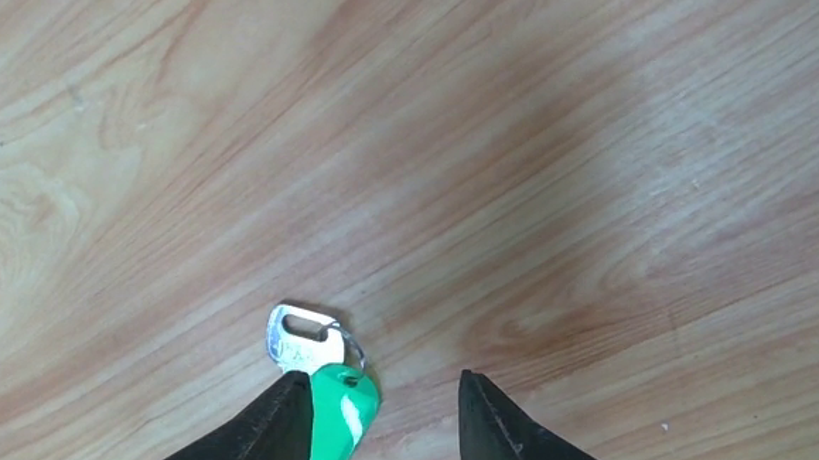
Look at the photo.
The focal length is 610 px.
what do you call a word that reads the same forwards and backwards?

It's called a palindrome.

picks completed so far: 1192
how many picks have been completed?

1192 picks

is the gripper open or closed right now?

The gripper is open, with a gap between its two fingers.

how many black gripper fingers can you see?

two

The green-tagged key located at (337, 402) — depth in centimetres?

17.3

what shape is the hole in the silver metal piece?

an elongated slot

